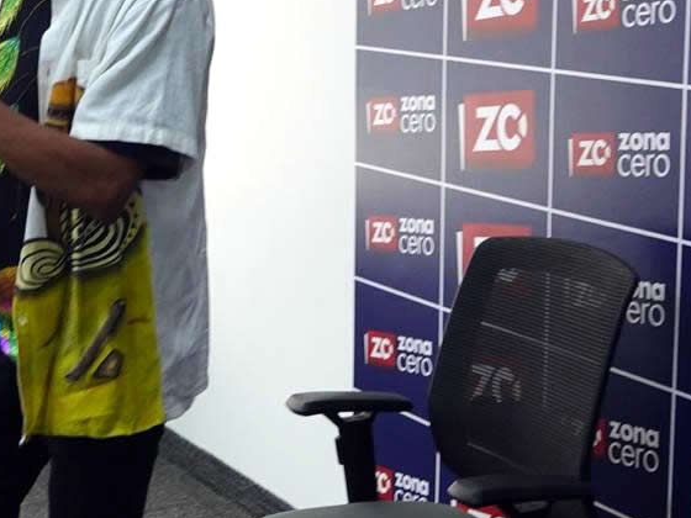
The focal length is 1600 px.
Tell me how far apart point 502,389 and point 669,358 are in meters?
0.28

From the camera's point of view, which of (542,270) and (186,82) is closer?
(186,82)

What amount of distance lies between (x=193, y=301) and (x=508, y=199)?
3.21 ft

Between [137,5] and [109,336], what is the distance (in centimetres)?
46

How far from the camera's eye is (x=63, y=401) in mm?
2223

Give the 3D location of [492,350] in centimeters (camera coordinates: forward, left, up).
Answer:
(286, -26, -16)

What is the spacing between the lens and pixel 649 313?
2823mm

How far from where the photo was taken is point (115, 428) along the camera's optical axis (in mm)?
2235

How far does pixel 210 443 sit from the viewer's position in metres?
4.48

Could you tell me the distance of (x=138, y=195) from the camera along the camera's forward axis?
2.25 m

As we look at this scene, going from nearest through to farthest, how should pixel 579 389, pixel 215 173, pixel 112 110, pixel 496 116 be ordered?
pixel 112 110
pixel 579 389
pixel 496 116
pixel 215 173

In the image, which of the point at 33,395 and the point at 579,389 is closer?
the point at 33,395

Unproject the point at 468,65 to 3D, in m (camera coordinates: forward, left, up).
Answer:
(3.21, -0.24, 0.39)

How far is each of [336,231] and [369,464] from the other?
0.91 m

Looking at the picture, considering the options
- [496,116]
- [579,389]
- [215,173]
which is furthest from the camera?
[215,173]

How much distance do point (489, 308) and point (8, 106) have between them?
1043mm

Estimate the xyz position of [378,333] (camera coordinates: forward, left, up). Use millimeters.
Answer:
(3587, -71, -165)

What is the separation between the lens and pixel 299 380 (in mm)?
3981

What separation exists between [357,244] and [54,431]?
4.87ft

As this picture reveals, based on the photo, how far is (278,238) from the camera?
4.03 metres

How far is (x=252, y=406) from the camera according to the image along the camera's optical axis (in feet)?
13.9

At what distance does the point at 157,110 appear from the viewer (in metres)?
2.13

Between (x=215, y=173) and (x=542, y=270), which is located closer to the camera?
(x=542, y=270)
